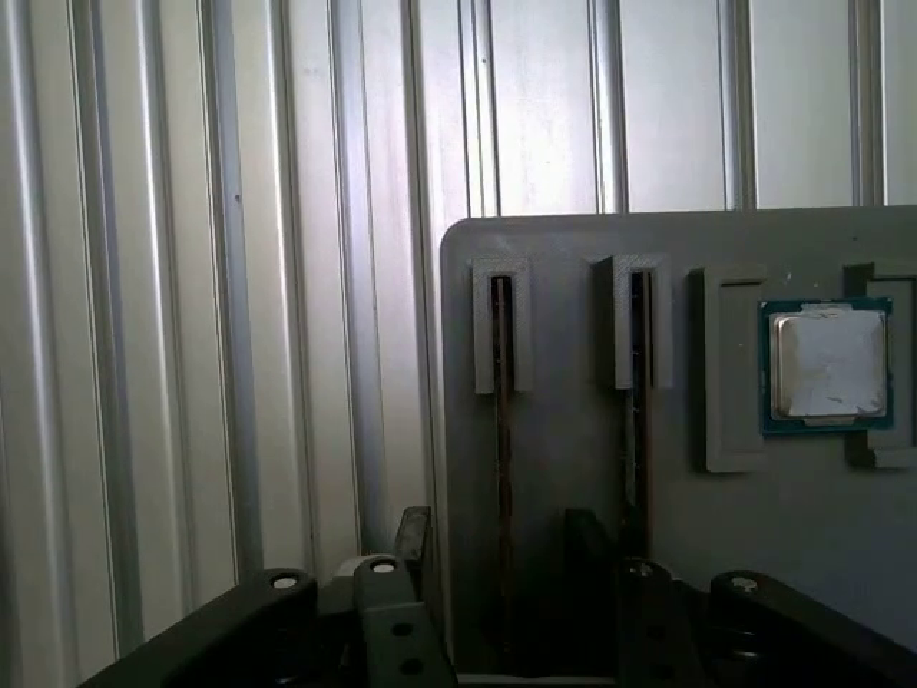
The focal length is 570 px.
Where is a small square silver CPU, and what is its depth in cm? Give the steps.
Pixel: (828, 366)
Edge pixels: (828, 303), (828, 424)
Size in the image = 424 - 303 = 121 px
Actual size ≈ 3.4 cm
Distance from the camera = focal length × actual size / size in the image = 570 × 3.4 / 121 = 16.0 cm
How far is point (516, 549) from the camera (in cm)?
16.9
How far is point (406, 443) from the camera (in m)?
0.172
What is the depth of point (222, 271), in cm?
17.2
